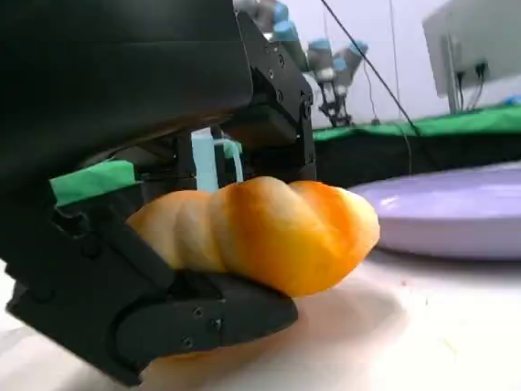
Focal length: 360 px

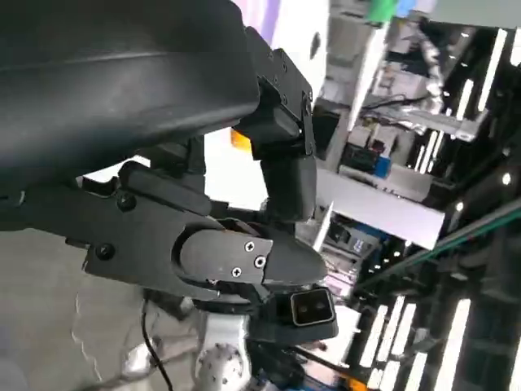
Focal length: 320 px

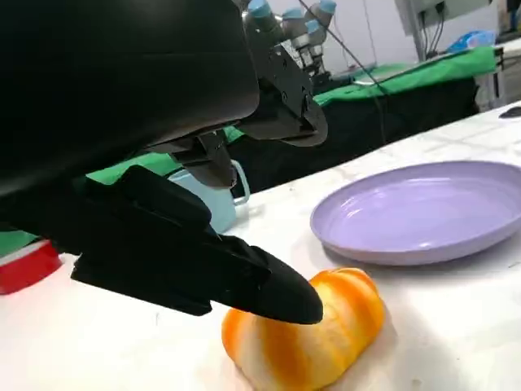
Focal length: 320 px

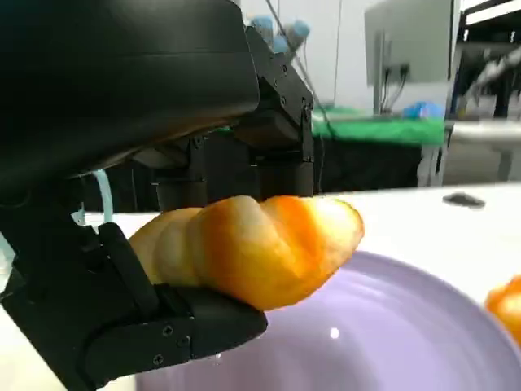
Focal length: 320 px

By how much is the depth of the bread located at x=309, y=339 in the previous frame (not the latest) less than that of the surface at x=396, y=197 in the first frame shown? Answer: 144 millimetres.
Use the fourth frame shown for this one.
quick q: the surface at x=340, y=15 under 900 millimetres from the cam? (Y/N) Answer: N.
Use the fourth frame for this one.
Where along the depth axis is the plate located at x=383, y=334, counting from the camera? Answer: 212 millimetres.
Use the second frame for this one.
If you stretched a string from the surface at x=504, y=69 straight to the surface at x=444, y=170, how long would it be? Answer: 1554 millimetres.
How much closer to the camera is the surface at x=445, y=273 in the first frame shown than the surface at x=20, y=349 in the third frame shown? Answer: 152 millimetres.
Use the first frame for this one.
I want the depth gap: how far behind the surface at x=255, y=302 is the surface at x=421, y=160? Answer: 770 millimetres.
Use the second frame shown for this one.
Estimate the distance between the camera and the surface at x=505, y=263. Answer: 2983 millimetres.
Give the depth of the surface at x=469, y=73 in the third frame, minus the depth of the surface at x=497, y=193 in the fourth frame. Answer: 341 millimetres.
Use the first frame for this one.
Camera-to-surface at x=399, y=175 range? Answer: 869 millimetres.
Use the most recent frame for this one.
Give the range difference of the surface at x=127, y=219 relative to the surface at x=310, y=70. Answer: -1617 millimetres.
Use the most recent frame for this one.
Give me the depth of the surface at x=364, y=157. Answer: 863 millimetres.
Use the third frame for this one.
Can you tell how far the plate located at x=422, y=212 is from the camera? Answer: 329 millimetres.
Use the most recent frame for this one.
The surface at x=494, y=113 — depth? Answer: 2607 millimetres.
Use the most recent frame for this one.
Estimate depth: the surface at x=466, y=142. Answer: 939 millimetres.
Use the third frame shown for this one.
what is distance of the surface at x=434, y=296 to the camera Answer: 219 millimetres.
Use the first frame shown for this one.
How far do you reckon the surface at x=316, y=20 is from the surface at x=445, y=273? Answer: 2112 millimetres.
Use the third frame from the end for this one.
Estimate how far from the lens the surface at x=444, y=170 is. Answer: 4964 millimetres.
